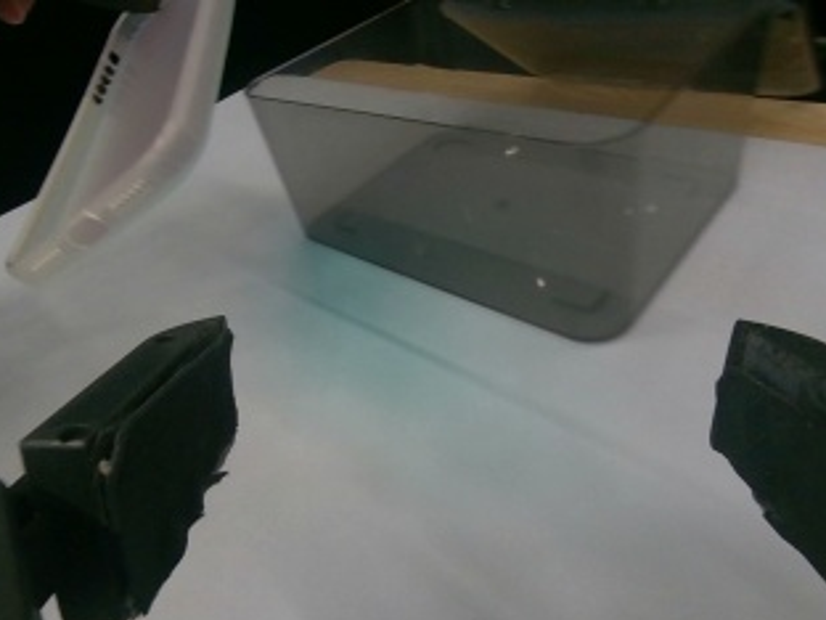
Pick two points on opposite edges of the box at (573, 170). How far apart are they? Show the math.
True size ≈ 25.0 cm
Edge pixels: (279, 170), (737, 170)
Size in the image = 737 - 279 = 458 px
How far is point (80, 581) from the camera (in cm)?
6.3
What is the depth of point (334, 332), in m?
0.305
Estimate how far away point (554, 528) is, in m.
0.201
